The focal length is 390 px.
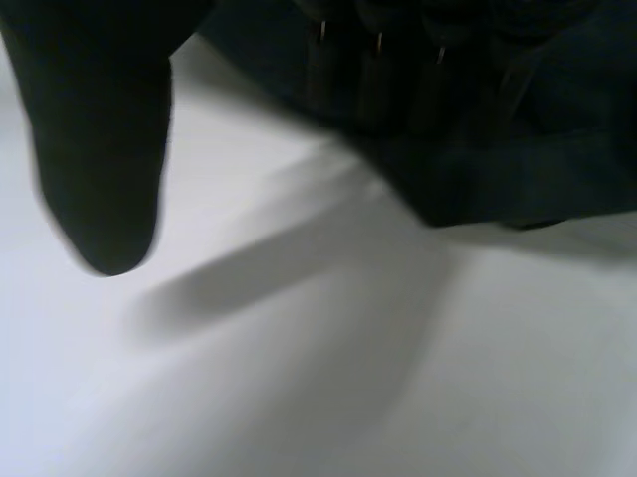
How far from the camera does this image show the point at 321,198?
7.61 inches

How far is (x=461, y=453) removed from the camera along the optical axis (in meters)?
0.130

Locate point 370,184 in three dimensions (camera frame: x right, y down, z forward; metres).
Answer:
(0.028, -0.026, 0.200)

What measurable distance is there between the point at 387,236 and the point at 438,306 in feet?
0.129

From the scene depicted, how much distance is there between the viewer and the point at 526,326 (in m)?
0.163

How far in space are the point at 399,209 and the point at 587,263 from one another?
95mm

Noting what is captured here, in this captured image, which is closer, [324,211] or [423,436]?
[423,436]

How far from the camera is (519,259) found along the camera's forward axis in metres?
0.184

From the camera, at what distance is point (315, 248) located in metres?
0.177

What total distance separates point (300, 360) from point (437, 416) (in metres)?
0.052

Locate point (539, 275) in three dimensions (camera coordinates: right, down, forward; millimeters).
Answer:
(103, 19, 179)

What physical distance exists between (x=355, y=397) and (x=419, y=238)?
80 millimetres

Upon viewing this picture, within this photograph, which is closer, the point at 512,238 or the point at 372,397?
the point at 372,397

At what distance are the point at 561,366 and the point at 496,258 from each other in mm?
53

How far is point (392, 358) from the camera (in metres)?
0.149

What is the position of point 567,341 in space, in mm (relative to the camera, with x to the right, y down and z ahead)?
(105, 44, 161)

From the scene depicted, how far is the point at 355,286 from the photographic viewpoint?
167mm

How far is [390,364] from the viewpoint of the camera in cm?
14.7

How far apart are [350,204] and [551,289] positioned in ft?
0.324

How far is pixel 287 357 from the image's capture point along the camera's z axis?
0.146 metres
